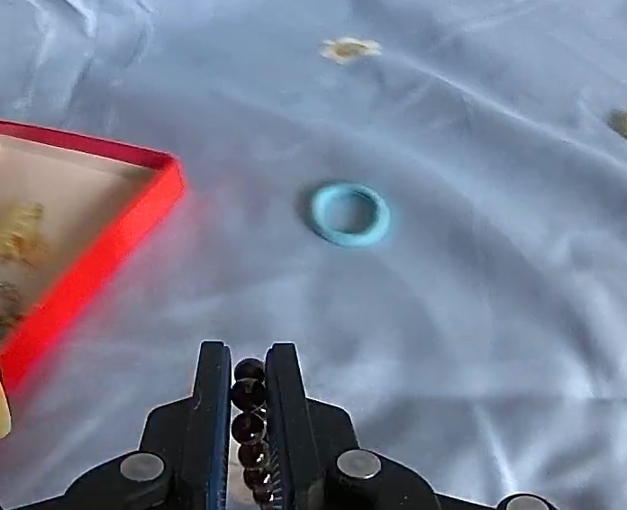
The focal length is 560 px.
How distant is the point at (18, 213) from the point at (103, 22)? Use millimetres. 286 mm.
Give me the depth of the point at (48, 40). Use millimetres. 501 mm.
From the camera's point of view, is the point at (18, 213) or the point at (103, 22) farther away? The point at (103, 22).
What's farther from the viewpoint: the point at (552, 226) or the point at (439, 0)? The point at (439, 0).
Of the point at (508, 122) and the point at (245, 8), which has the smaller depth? The point at (508, 122).
